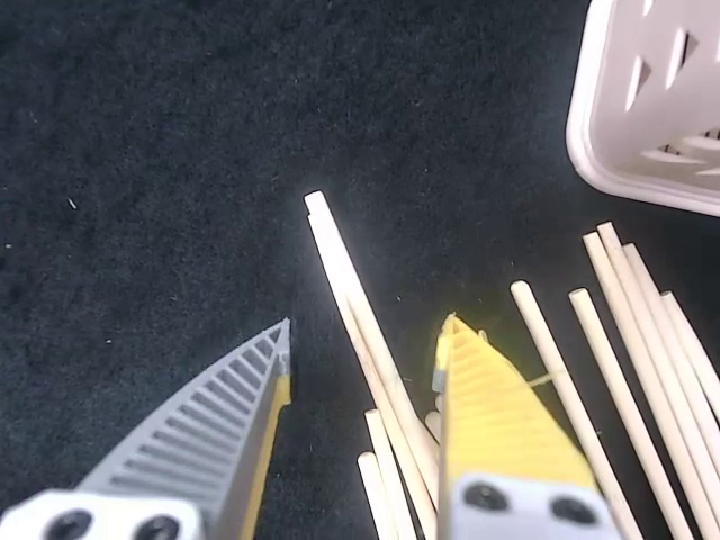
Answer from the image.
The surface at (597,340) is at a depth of 17 cm.
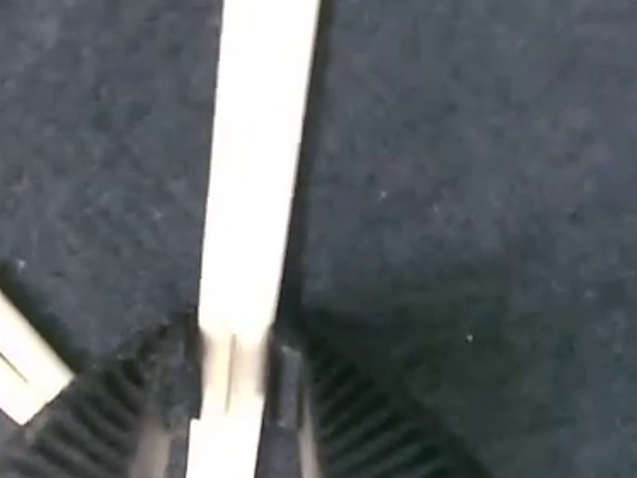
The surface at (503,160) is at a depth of 10 cm.
